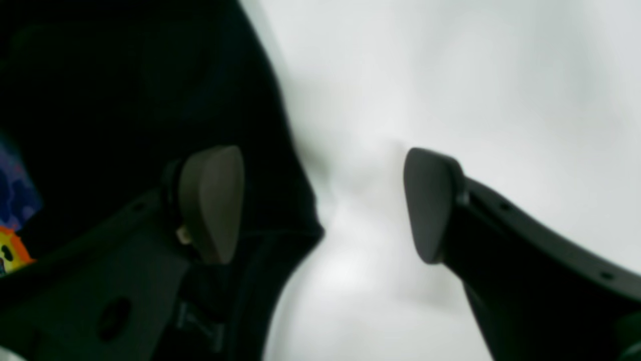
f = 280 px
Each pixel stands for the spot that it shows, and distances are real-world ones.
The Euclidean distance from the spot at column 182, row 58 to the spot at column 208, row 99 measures 2 centimetres.
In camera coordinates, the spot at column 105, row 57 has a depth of 13 centimetres.
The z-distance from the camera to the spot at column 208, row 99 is 13 centimetres.
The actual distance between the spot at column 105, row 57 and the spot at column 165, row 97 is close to 4 centimetres.
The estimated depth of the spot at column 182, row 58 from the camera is 13 centimetres.
